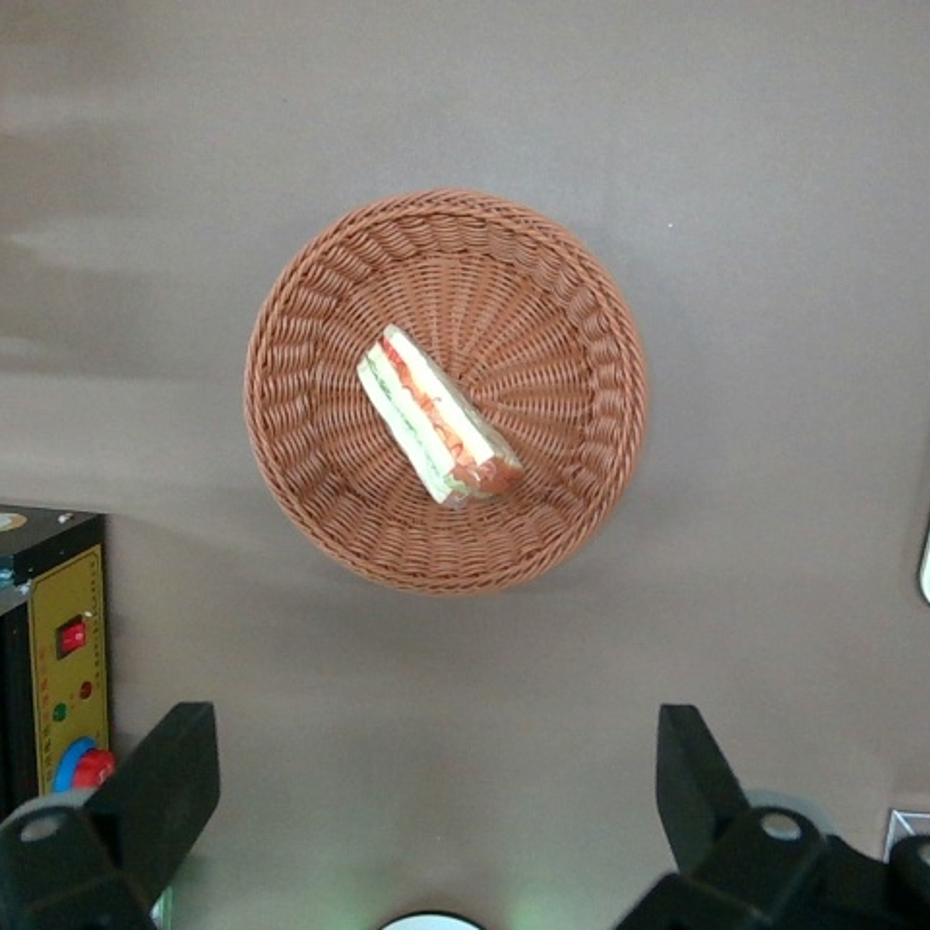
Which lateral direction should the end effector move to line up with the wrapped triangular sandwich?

left

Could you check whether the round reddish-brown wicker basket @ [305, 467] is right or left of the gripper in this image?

left

